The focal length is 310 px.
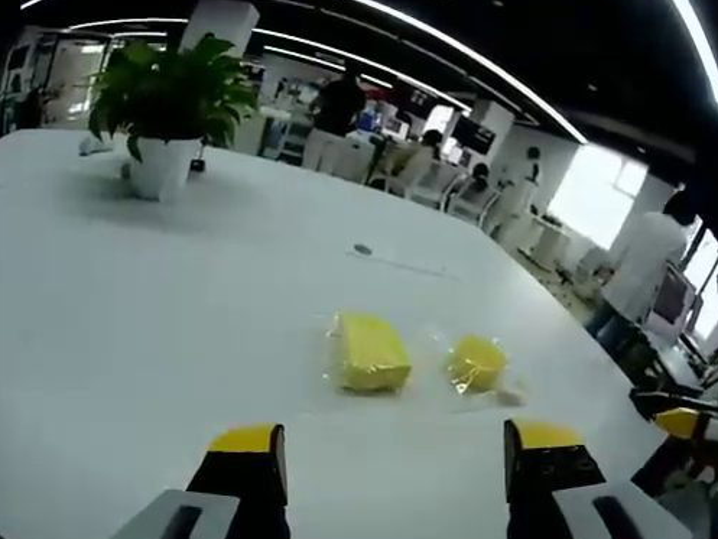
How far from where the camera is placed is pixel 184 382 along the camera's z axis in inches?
9.75

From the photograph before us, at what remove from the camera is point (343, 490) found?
0.211 meters

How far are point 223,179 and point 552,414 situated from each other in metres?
0.889

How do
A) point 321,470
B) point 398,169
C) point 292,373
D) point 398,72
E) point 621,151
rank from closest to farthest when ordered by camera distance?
point 321,470 < point 292,373 < point 398,169 < point 621,151 < point 398,72

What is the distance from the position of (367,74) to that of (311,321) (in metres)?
6.685

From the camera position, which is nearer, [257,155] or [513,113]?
[257,155]

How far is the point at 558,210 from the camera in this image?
183.79 inches

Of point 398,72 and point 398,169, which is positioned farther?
point 398,72

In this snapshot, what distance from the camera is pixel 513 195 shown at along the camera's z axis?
3.254 m

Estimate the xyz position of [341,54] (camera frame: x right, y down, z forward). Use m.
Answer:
(-0.494, -4.376, 5.113)

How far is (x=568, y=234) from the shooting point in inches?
172.14

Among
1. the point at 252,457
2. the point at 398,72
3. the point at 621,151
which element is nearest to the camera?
the point at 252,457

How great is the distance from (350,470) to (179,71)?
2.060 ft

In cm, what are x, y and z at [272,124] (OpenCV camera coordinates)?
(-97.3, -155.7, 296.9)

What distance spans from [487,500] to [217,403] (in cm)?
28.4

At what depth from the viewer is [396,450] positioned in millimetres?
264

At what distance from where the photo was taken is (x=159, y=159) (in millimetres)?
467

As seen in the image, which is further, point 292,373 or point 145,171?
point 145,171

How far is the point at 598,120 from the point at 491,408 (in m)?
5.174

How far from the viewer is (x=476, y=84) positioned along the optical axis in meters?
5.004

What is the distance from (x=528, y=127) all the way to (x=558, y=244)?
314.6cm

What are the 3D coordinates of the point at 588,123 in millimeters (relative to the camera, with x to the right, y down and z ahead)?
(3687, -2520, 3571)

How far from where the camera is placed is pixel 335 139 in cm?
278.3
